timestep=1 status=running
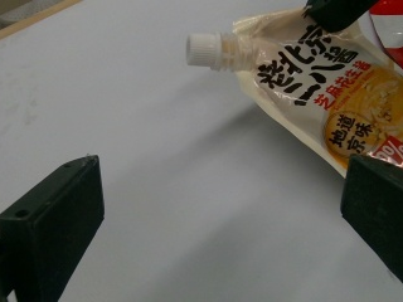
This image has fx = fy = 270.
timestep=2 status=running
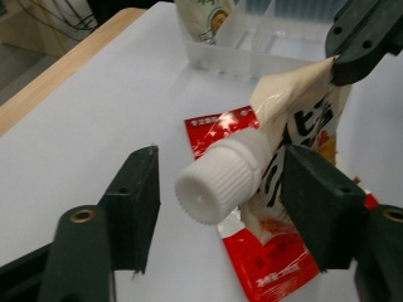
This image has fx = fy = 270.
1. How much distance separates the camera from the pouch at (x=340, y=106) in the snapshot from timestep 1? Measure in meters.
Looking through the camera, the pouch at (x=340, y=106) in the snapshot from timestep 1 is about 0.152 meters away.
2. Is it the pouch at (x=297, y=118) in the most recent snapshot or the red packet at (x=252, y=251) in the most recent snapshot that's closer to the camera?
Comparing the pouch at (x=297, y=118) in the most recent snapshot with the red packet at (x=252, y=251) in the most recent snapshot, the nearer to the camera is the pouch.
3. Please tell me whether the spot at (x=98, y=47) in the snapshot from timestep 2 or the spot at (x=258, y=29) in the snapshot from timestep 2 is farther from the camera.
Out of the spot at (x=98, y=47) in the snapshot from timestep 2 and the spot at (x=258, y=29) in the snapshot from timestep 2, the one further from the camera is the spot at (x=98, y=47) in the snapshot from timestep 2.
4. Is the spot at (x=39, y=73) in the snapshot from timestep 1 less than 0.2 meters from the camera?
Nope
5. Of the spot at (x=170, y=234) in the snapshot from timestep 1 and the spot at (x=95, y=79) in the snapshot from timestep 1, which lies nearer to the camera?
Of the spot at (x=170, y=234) in the snapshot from timestep 1 and the spot at (x=95, y=79) in the snapshot from timestep 1, the lower depth value goes to the spot at (x=170, y=234) in the snapshot from timestep 1.
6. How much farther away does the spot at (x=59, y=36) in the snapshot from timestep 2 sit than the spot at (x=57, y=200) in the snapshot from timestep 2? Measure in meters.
Measured from the camera, the spot at (x=59, y=36) in the snapshot from timestep 2 sits behind the spot at (x=57, y=200) in the snapshot from timestep 2 by 1.166 meters.
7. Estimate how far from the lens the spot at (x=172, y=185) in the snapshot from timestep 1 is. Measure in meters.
The distance between the lens and the spot at (x=172, y=185) in the snapshot from timestep 1 is 0.173 meters.
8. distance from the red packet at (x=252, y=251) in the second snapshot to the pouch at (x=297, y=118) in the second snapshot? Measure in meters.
The segment joining the red packet at (x=252, y=251) in the second snapshot and the pouch at (x=297, y=118) in the second snapshot has a length of 0.158 meters.
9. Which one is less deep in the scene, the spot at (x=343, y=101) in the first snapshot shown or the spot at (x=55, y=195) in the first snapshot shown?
Of the spot at (x=343, y=101) in the first snapshot shown and the spot at (x=55, y=195) in the first snapshot shown, the one in front from the camera's view is the spot at (x=55, y=195) in the first snapshot shown.
